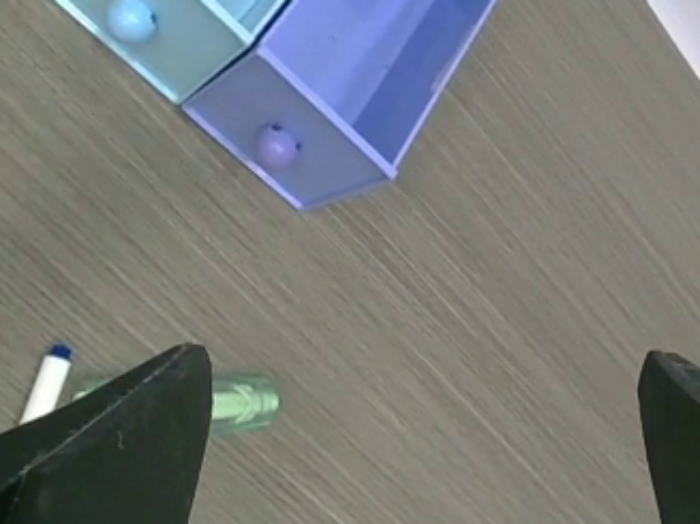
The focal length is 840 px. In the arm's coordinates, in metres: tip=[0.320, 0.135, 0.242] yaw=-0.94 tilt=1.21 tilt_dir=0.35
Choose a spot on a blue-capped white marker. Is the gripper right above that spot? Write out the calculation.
Blue-capped white marker: pixel (52, 377)
Where the gripper would land: (88, 423)
Offset right in the picture ≈ -0.017 m
Offset up in the picture ≈ 0.016 m
Picture right, in the arm's axes = (cos(yaw), sin(yaw)) = (cos(-0.94), sin(-0.94)) = (0.590, -0.808)
Picture up, in the arm's axes = (-sin(yaw), cos(yaw)) = (0.808, 0.590)
Move = offset right × picture right + offset up × picture up = -0.017 × (0.590, -0.808) + 0.016 × (0.808, 0.590) = (0.003, 0.023) m
New position = tip + move = (0.320, 0.135) + (0.003, 0.023) = (0.323, 0.158) m
Distance to move = √(0.003² + 0.023²) = 0.023 m
Lined up (within 0.02 m)? 0.023 ≥ 0.02, so no
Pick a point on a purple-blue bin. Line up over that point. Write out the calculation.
Purple-blue bin: pixel (322, 105)
Where the gripper would land: (88, 423)
Offset right in the picture ≈ 0.054 m
Offset up in the picture ≈ 0.119 m
Picture right, in the arm's axes = (cos(yaw), sin(yaw)) = (cos(-0.94), sin(-0.94)) = (0.590, -0.808)
Picture up, in the arm's axes = (-sin(yaw), cos(yaw)) = (0.808, 0.590)
Move = offset right × picture right + offset up × picture up = 0.054 × (0.590, -0.808) + 0.119 × (0.808, 0.590) = (0.128, 0.027) m
New position = tip + move = (0.320, 0.135) + (0.128, 0.027) = (0.448, 0.162) m
Distance to move = √(0.128² + 0.027²) = 0.131 m
Lined up before the move (within 0.02 m)? 0.131 ≥ 0.02, so no
